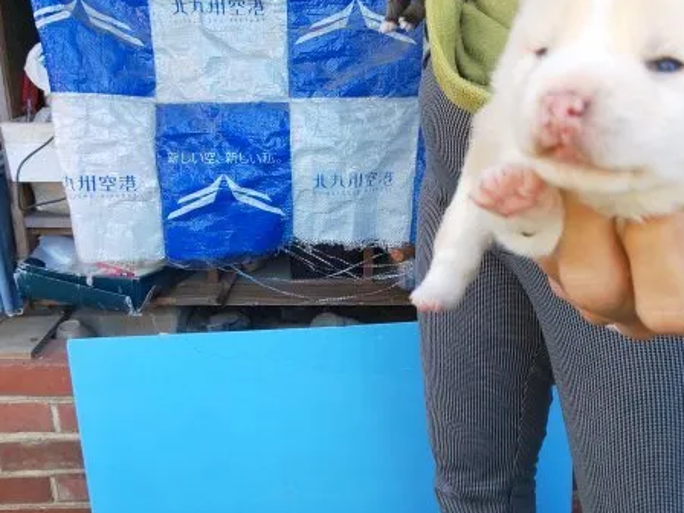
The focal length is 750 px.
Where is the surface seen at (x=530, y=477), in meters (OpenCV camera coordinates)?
(0.37, 0.43, 1.44)

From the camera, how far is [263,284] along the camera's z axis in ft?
7.87

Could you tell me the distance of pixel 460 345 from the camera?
51.3 inches

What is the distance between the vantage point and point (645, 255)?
698mm

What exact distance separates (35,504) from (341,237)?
1.19 metres

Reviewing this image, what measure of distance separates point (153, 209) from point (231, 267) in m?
0.32

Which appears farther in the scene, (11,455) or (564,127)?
(11,455)

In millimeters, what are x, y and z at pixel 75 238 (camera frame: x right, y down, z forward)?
(-769, -52, 2240)

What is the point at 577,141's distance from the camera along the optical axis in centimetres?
63

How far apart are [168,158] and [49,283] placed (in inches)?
20.3

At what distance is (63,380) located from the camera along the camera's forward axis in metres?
2.14

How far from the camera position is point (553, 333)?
1094 mm

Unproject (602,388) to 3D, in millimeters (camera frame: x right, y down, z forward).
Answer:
(368, 186, 1043)

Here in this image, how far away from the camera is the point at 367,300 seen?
233 cm

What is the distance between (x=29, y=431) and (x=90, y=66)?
1.03 m

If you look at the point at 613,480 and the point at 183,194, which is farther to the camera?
the point at 183,194

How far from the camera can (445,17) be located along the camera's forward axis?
104 cm

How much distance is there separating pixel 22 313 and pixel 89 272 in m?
0.25

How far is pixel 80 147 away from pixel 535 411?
1447 millimetres

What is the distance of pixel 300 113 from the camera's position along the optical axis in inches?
85.5

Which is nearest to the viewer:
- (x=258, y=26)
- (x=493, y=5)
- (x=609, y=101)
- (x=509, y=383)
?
(x=609, y=101)

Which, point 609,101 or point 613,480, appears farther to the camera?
point 613,480

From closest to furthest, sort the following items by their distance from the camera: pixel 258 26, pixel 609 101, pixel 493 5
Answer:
pixel 609 101 → pixel 493 5 → pixel 258 26
